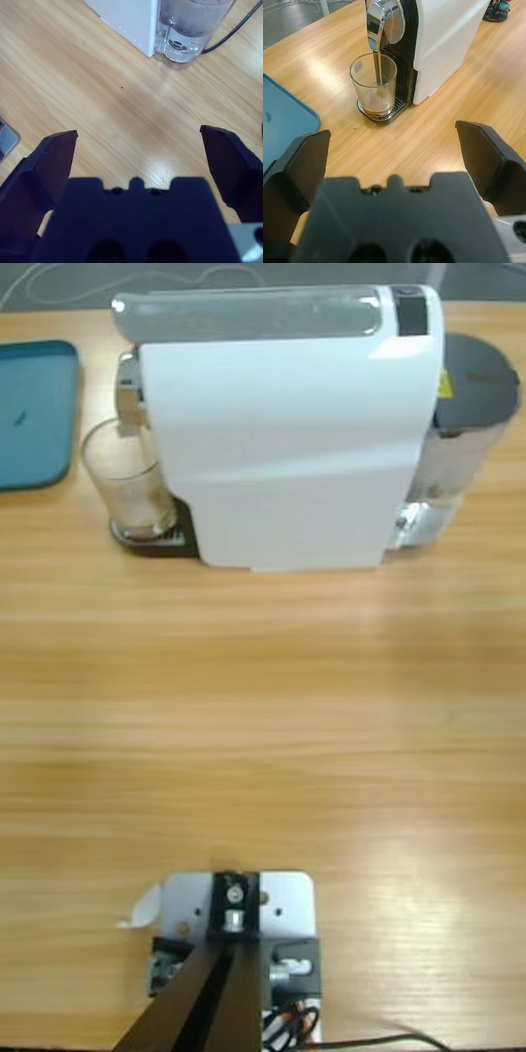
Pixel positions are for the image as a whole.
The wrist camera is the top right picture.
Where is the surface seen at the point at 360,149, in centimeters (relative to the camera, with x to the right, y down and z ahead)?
(-6.6, 3.4, 30.9)

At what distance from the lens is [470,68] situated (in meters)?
0.416

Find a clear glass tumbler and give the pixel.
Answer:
(373, 84)

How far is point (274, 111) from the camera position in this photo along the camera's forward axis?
34.5 centimetres

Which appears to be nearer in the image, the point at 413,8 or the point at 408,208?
the point at 408,208

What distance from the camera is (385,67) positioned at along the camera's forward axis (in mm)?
277

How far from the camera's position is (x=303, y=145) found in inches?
3.35

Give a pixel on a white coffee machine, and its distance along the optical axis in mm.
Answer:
(440, 38), 245 mm

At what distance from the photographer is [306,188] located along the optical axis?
0.081 m

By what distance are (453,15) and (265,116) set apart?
0.390m

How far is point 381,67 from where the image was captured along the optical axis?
0.930 feet

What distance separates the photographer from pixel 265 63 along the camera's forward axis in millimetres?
416

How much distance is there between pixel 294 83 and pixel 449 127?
366 millimetres

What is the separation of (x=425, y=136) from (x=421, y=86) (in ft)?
0.308

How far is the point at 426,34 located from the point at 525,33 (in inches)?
18.64

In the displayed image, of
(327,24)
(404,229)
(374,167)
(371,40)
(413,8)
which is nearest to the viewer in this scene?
(404,229)

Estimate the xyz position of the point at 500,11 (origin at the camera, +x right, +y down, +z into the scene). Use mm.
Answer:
(318, -359, 505)

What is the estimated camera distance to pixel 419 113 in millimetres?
349

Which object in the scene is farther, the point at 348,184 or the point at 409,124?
the point at 409,124
